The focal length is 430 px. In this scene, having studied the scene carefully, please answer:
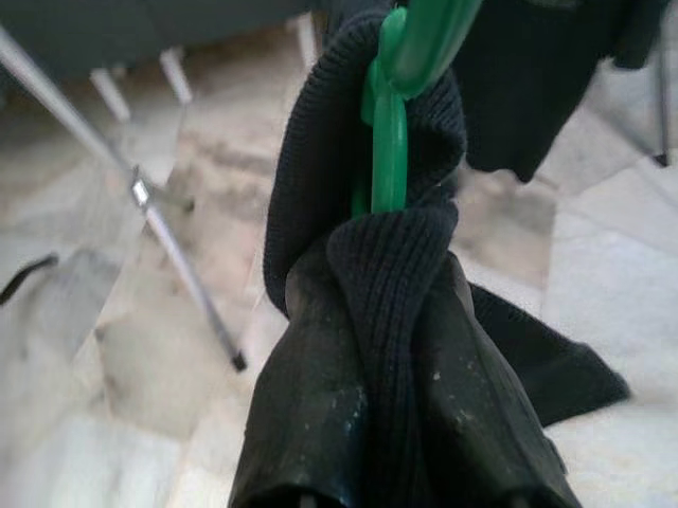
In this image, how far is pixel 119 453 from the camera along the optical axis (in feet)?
2.437

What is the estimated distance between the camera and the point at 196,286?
72.8 centimetres

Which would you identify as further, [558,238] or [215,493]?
[558,238]

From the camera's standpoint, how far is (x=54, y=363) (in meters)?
0.841

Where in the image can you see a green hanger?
[391, 148]

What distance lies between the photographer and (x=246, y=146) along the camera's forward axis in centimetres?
110.6

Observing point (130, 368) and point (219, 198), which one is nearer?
point (130, 368)

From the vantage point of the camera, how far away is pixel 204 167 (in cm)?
107.9

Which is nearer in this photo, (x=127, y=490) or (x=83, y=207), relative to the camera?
(x=127, y=490)

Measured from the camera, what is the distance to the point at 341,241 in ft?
0.217

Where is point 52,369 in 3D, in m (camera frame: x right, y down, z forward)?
(-0.566, 0.223, 0.835)

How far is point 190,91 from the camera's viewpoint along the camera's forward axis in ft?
3.943

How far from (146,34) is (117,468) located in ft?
2.997

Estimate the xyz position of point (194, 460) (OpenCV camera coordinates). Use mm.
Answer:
(-245, 349, 723)

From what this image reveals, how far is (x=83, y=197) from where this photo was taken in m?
1.066

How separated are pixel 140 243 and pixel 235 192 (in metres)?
0.249

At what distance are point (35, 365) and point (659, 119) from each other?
1421 millimetres

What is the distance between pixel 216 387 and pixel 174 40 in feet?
2.646
